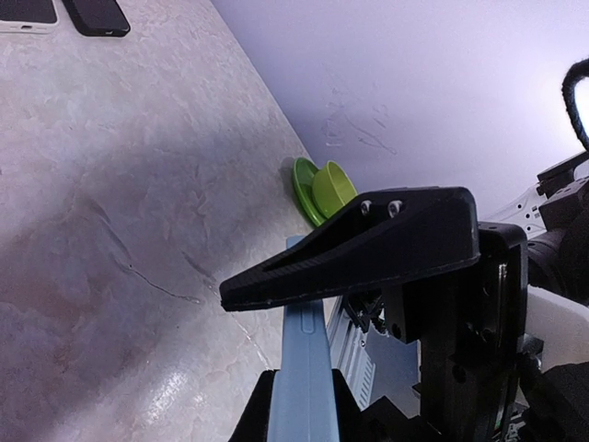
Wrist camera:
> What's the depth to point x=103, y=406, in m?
0.145 metres
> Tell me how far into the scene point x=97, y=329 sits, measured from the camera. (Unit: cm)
16.7 centimetres
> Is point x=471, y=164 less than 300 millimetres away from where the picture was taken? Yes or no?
no
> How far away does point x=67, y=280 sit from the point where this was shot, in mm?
163 millimetres
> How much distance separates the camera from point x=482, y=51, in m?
0.534 metres
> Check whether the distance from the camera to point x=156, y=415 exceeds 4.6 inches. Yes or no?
yes
